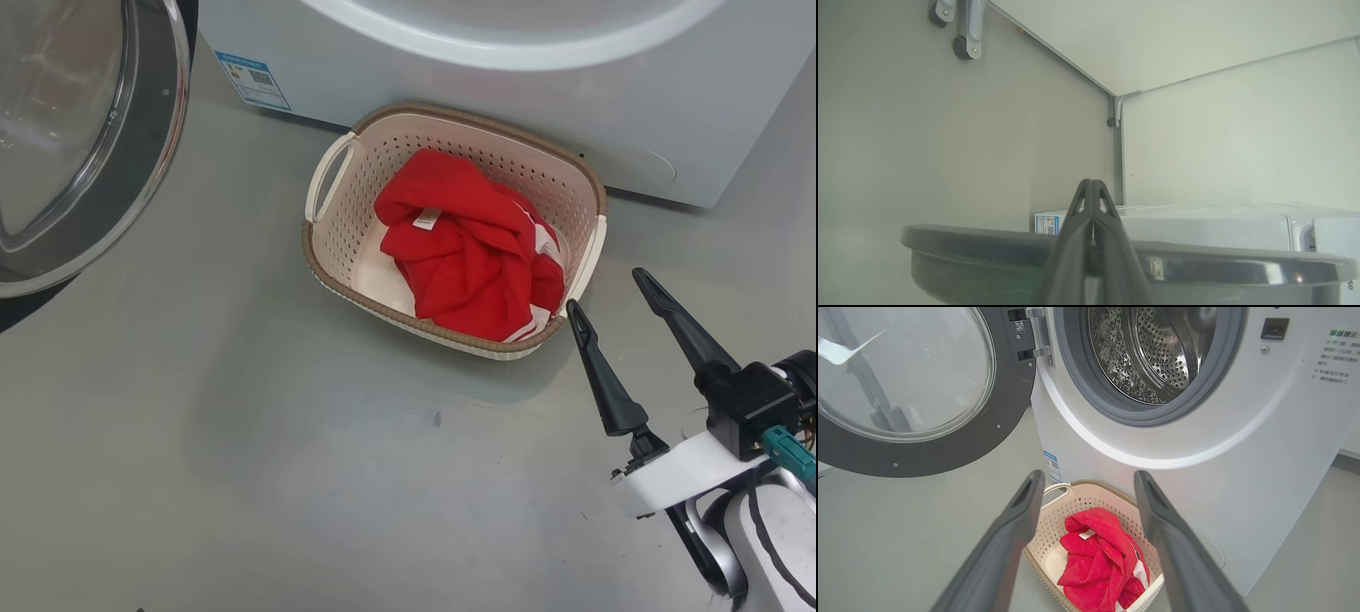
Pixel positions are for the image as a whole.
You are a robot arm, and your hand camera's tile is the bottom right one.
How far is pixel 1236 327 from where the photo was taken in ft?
0.886

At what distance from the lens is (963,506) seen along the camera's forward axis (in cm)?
74.1

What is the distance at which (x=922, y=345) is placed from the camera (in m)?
0.364

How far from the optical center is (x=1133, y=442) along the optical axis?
467 millimetres

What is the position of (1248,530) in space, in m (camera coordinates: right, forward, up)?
(0.249, 0.350, -0.110)

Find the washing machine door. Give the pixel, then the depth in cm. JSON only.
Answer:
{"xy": [1006, 419], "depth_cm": 50.0}

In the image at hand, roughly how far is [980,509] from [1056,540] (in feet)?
1.055

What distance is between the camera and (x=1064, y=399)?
546 mm

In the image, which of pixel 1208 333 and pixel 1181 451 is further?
pixel 1208 333

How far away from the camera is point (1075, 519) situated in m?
0.504

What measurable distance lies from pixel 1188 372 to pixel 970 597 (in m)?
0.690

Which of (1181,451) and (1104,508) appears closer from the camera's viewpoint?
(1181,451)

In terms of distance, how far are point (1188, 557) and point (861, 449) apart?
471 millimetres

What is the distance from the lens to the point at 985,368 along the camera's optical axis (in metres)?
0.438

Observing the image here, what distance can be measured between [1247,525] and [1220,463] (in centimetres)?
11.1

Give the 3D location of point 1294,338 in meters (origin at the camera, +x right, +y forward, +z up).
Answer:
(0.208, 0.233, 0.123)

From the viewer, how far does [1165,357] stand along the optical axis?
26.55 inches

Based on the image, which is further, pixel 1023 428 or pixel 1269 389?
pixel 1023 428
